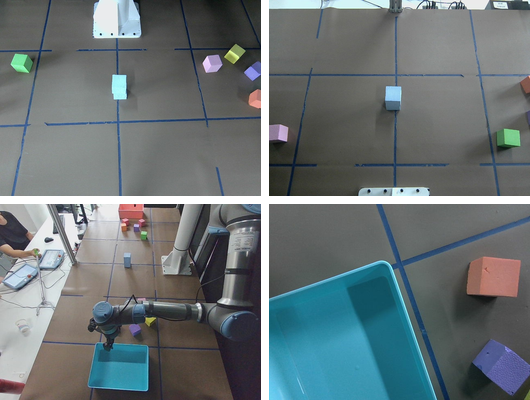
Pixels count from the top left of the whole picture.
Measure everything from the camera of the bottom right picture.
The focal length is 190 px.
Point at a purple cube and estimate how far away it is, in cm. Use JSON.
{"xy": [501, 367], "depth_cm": 31.5}
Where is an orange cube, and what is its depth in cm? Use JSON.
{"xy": [493, 277], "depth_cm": 30.4}
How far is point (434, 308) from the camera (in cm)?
36.3
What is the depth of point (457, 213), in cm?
35.4
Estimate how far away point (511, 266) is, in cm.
30.3
